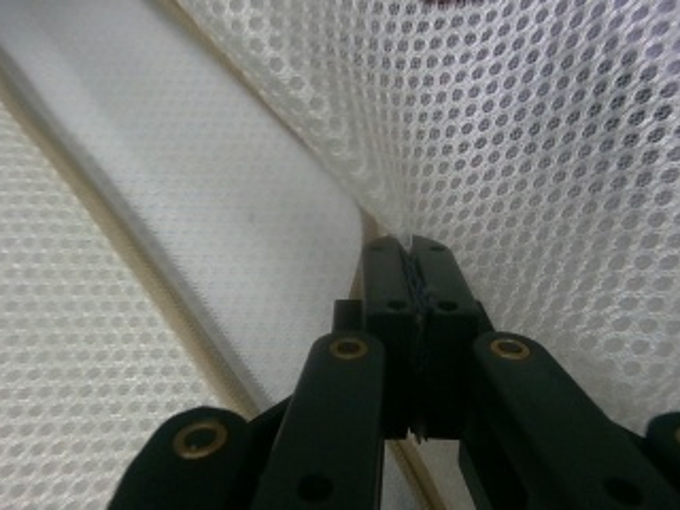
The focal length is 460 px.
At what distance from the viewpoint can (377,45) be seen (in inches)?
4.95

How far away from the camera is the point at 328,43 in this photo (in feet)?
0.39

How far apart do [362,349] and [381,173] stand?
0.06 m

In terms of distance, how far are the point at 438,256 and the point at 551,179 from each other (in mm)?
46

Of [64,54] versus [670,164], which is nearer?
[670,164]

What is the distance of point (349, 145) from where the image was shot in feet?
0.39

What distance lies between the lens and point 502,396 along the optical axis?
0.06 metres

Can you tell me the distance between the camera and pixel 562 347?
10.7 cm

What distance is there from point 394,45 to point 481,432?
10.2 centimetres

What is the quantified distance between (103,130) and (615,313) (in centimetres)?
16.2

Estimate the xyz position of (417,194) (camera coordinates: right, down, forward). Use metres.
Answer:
(0.022, -0.017, 0.129)

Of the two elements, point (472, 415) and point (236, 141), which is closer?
point (472, 415)

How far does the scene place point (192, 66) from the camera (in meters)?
0.16

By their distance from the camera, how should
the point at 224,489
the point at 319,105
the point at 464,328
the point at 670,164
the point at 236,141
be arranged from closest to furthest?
1. the point at 224,489
2. the point at 464,328
3. the point at 670,164
4. the point at 319,105
5. the point at 236,141

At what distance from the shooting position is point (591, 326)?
0.10m

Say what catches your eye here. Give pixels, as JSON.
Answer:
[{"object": "mesh cloth", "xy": [596, 137]}]

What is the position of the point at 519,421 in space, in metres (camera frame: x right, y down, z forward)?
(0.023, 0.021, 0.057)

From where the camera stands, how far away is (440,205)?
127mm
